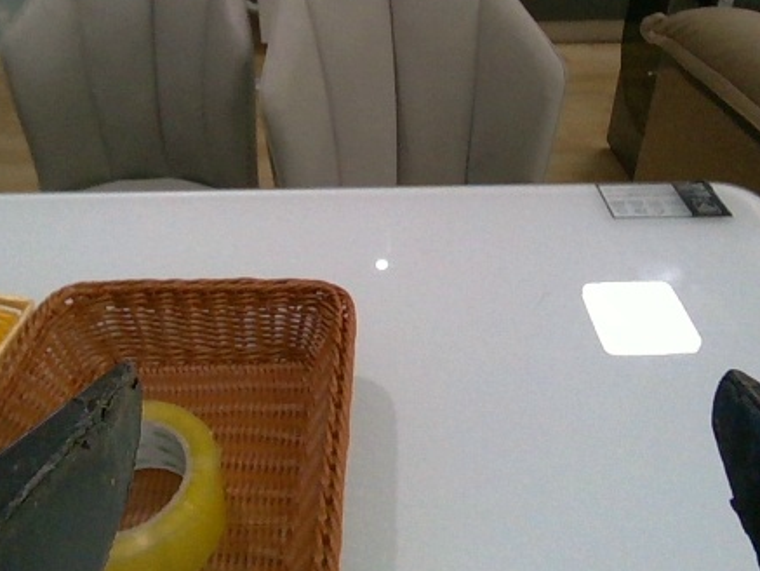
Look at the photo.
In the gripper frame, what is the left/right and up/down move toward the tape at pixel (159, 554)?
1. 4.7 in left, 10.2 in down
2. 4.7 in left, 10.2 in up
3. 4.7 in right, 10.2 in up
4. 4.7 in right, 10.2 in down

1

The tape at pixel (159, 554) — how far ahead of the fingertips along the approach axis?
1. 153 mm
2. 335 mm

1

